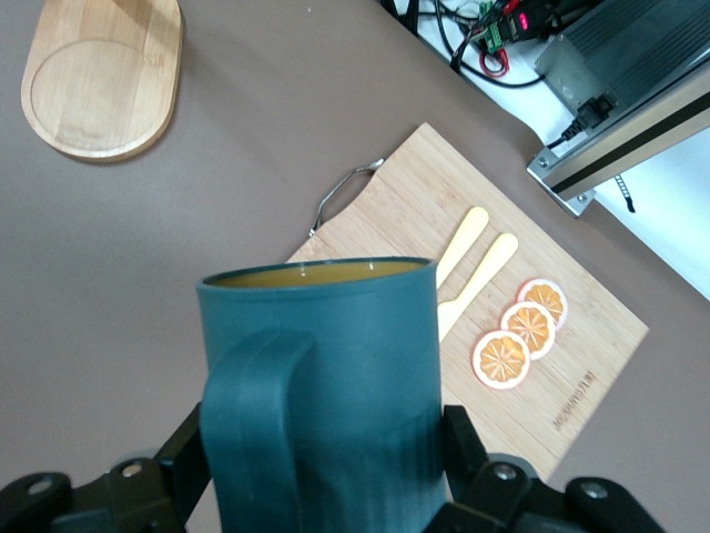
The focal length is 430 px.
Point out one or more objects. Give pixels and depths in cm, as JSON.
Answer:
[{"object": "cup", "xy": [333, 378], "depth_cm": 10.1}]

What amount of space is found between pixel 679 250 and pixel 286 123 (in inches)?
19.00

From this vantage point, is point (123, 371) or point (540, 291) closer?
point (123, 371)

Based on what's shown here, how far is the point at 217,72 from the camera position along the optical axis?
1.482 feet

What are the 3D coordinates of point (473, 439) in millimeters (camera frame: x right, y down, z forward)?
(34, 50, 128)

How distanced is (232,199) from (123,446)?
247mm

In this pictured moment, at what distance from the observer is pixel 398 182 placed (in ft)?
1.453

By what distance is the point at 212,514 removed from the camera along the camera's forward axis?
0.378 meters

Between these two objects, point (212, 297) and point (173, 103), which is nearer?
point (212, 297)

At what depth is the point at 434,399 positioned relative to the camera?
0.398 feet

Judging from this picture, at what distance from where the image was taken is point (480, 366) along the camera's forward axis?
41.9 cm

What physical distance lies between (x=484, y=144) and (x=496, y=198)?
0.069 m

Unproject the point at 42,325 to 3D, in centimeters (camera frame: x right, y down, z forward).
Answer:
(-28.4, 4.9, 38.3)

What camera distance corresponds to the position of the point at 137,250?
40.7cm

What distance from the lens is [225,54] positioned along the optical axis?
457 millimetres

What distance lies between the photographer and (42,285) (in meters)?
0.389

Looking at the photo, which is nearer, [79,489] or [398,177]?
[79,489]

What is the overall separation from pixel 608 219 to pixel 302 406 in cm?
50.4
